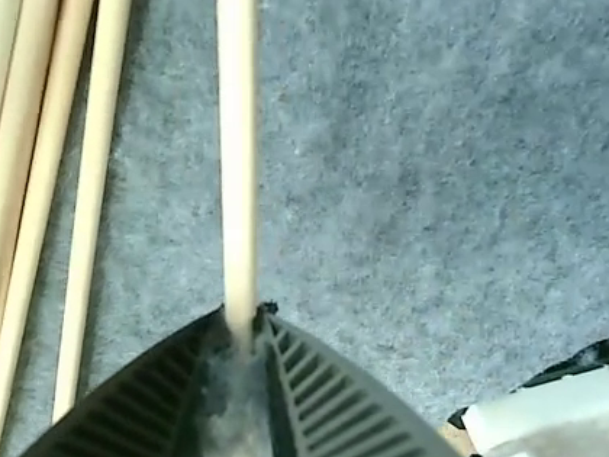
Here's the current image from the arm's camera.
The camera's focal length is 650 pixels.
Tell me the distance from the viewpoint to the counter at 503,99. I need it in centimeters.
Approx. 15.7 centimetres
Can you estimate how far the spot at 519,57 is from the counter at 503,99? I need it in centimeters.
Approx. 1.0 centimetres
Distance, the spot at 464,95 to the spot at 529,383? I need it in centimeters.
Approx. 10.9 centimetres
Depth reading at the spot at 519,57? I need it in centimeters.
Approx. 15.1 centimetres
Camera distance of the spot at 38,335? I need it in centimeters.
Approx. 18.3 centimetres
